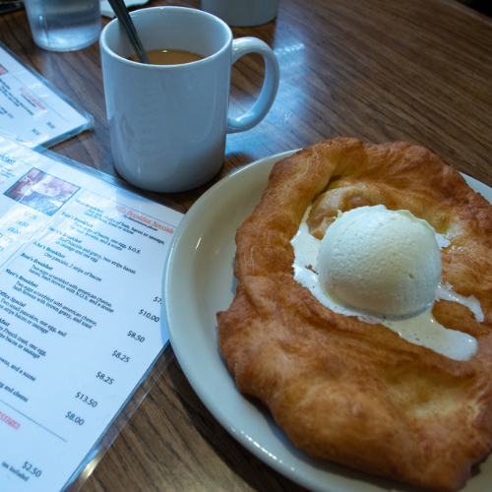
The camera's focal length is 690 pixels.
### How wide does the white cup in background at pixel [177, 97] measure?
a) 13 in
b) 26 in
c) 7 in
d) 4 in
d

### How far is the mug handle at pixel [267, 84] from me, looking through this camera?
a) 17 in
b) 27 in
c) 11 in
a

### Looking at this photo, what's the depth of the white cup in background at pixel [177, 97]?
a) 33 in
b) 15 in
b

